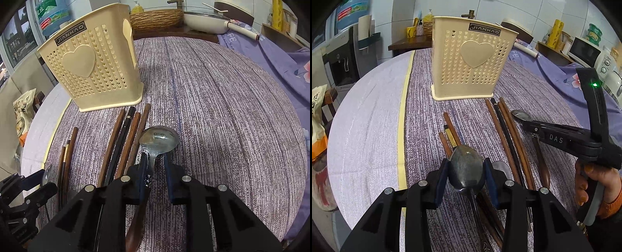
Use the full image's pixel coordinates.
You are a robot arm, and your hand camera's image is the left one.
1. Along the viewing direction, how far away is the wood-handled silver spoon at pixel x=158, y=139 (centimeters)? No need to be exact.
14 cm
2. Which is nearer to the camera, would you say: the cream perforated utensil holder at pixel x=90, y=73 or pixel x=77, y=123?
The cream perforated utensil holder at pixel x=90, y=73
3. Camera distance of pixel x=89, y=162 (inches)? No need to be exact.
6 in
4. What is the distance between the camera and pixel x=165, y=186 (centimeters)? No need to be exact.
12 cm
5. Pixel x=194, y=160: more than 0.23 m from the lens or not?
No
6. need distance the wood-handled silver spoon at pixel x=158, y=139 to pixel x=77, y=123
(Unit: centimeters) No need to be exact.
16 cm
